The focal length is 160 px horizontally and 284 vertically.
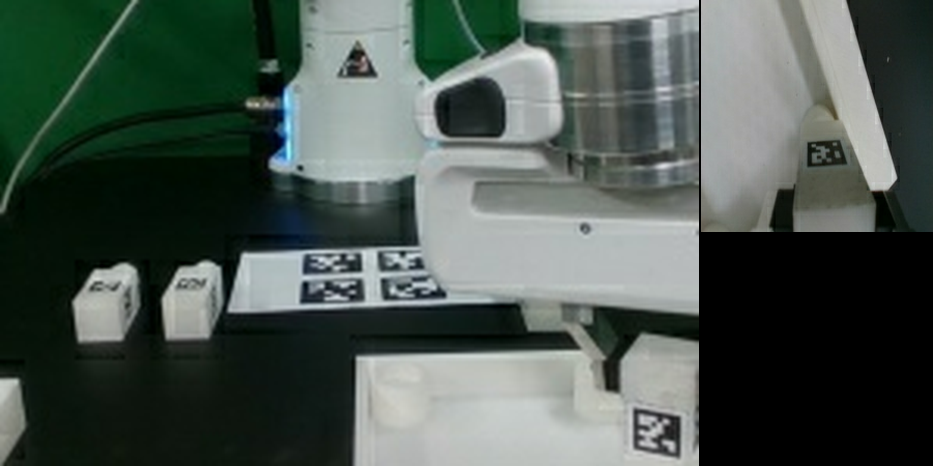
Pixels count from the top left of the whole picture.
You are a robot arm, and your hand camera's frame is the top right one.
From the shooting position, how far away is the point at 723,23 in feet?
0.43

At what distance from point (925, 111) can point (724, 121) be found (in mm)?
188

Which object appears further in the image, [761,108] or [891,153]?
[891,153]

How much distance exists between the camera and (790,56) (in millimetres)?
139

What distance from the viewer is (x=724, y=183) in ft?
0.49

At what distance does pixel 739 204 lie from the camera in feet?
0.50

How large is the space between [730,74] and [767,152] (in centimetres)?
4.9

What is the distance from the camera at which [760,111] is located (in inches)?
5.63

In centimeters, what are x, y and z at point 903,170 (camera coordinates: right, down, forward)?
(8.6, 3.2, 16.7)

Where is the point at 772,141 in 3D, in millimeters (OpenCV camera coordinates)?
(-41, 14, 147)

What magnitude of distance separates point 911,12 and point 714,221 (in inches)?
8.27

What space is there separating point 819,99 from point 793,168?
0.04 meters

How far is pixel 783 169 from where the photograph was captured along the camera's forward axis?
151 millimetres

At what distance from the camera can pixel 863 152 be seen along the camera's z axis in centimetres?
12.9

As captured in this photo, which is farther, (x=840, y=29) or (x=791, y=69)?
(x=791, y=69)

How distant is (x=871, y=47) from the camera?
14.8 centimetres

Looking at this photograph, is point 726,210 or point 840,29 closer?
point 840,29

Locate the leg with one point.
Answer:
[825, 155]
